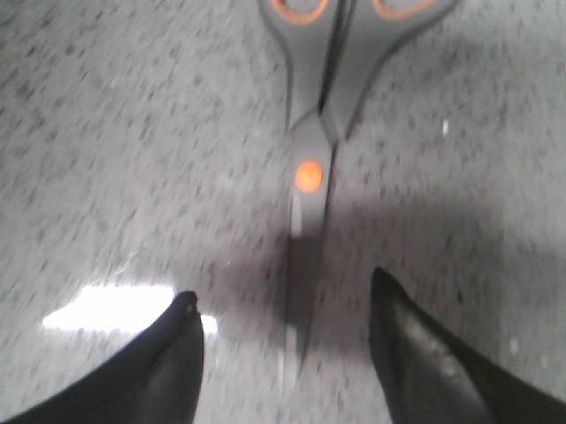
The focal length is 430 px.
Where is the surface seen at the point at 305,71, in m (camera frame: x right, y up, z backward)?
(0.009, 0.048, -0.162)

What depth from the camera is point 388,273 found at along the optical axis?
16.7 cm

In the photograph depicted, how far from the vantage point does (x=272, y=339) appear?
0.168 meters

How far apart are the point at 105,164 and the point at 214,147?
43mm

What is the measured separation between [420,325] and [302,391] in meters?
0.093

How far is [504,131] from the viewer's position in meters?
0.167

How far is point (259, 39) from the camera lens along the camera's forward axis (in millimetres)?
169

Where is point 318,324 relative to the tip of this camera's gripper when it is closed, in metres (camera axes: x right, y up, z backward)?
(0.012, -0.015, -0.051)

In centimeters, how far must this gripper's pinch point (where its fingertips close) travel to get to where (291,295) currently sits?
5.0

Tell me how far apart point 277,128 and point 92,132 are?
2.82 inches

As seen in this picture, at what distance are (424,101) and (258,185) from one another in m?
0.071

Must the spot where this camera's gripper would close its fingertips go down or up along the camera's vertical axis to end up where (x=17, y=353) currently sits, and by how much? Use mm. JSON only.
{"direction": "down", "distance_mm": 27}

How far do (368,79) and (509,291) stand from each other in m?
0.097

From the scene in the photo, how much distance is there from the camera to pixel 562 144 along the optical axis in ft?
0.548

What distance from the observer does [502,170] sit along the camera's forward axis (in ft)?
0.549

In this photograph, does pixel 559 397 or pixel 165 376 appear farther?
pixel 559 397

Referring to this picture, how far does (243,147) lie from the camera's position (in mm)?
169

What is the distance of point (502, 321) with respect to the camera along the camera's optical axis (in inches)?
6.56

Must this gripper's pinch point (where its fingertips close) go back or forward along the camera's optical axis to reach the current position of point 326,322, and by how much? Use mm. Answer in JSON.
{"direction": "forward", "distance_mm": 51}

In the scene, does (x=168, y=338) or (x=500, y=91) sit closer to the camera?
(x=168, y=338)

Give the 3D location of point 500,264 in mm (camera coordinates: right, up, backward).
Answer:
(84, -24, -167)

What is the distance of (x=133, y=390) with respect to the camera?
71 millimetres

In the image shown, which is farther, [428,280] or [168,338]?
[428,280]

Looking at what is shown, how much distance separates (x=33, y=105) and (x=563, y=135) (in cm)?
20.4

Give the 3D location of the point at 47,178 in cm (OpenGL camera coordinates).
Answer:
(-9.0, 0.9, -17.0)
